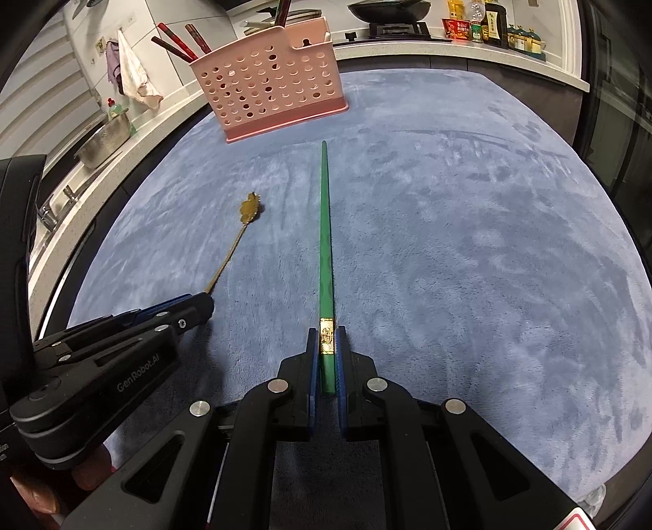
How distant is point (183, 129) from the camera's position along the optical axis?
1.694 ft

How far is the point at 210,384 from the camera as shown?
0.13 metres

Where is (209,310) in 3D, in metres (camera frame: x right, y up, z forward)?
(-0.078, -0.024, 0.153)

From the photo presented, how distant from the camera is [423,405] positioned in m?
0.07

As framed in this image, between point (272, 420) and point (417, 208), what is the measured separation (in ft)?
0.51

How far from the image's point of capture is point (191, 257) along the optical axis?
196 millimetres

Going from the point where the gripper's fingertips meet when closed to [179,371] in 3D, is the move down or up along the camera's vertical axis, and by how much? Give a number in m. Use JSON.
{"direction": "down", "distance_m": 0.029}

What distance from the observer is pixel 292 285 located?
0.505 ft

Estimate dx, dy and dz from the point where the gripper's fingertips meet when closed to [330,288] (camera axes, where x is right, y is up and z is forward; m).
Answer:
(0.000, 0.029, 0.015)

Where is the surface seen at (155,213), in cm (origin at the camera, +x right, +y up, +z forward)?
(-22.4, 7.9, 26.7)

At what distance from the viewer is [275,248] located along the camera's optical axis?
0.573 feet

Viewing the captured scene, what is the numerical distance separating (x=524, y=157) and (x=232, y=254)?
0.939ft

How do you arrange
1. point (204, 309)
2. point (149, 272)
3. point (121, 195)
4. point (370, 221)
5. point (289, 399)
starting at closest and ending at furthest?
point (289, 399)
point (204, 309)
point (370, 221)
point (149, 272)
point (121, 195)

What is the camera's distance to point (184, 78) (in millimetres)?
595

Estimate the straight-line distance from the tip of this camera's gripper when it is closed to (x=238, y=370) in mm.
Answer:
56

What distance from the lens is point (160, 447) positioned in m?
0.04

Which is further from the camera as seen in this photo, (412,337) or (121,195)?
(121,195)

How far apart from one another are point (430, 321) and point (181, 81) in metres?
1.03

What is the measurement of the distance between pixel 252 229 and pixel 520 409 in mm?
215

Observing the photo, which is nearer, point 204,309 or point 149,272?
point 204,309

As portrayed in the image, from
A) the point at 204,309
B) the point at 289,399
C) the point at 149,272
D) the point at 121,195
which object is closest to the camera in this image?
the point at 289,399

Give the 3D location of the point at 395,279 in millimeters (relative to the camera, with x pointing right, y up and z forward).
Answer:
(38, -3, 140)

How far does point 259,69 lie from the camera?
228 mm

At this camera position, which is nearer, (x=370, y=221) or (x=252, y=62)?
(x=370, y=221)

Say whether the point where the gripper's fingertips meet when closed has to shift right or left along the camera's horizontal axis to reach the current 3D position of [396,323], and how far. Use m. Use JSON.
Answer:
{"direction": "right", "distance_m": 0.034}

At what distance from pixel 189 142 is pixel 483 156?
0.51 meters

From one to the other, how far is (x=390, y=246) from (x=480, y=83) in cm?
45.9
